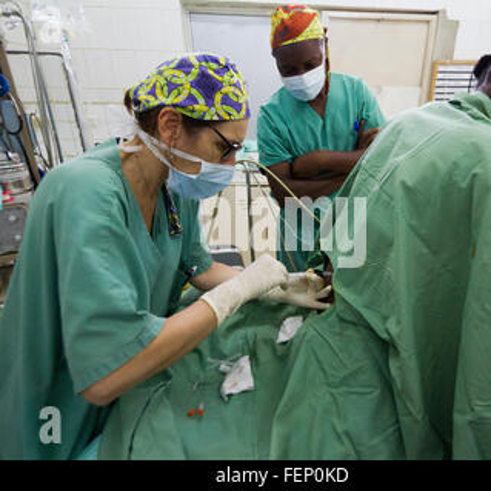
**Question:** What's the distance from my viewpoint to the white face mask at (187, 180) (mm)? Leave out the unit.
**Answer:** 722

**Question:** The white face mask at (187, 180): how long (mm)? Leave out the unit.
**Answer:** 209

